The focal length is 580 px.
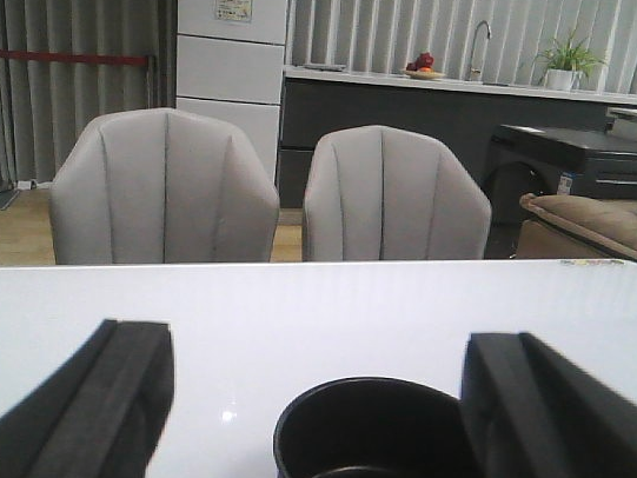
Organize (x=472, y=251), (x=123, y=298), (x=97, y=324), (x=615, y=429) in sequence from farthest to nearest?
(x=472, y=251) → (x=123, y=298) → (x=97, y=324) → (x=615, y=429)

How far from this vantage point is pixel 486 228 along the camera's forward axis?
1387 millimetres

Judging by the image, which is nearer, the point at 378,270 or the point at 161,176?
the point at 378,270

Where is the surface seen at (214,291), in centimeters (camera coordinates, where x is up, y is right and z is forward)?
(-7.4, -14.6, 81.9)

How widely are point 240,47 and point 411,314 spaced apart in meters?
2.497

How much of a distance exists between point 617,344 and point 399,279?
1.039ft

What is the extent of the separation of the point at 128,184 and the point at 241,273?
0.519 meters

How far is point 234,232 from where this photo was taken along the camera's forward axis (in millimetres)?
1316

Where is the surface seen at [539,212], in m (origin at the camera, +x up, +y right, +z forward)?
(0.085, 0.707, 1.846)

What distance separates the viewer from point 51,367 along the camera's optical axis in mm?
609

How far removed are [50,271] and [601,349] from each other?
762 mm

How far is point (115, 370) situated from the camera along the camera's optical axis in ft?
0.292

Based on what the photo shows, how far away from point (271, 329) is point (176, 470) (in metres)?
0.269

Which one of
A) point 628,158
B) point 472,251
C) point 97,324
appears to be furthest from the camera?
point 628,158

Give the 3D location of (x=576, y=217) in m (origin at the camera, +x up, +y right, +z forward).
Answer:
(0.066, 0.773, 1.735)

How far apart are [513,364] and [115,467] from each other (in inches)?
2.43

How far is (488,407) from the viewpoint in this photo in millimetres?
92

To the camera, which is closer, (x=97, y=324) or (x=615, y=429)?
(x=615, y=429)

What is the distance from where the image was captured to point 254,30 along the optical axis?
297.5cm

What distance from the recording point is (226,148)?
4.351ft

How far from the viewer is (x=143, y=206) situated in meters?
1.298

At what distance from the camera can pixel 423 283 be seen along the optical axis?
91.9 cm

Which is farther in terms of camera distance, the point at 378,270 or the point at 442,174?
the point at 442,174
